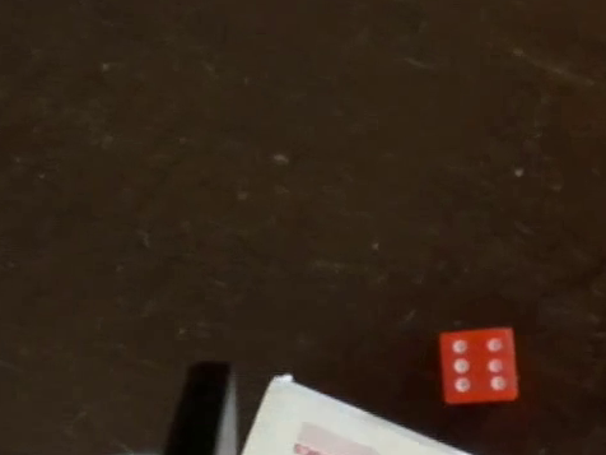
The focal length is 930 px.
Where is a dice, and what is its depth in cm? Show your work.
Pixel: (475, 351)
Endpoints: (442, 368), (515, 363)
Apparent size = √((515 - 442)² + (368 - 363)²) = 73 px
Physical size ≈ 1.5 cm
Distance = focal length · physical size / apparent size = 930 · 1.5 / 73 = 19.1 cm
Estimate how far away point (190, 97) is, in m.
0.223
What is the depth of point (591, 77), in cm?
20.6
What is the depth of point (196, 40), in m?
0.223
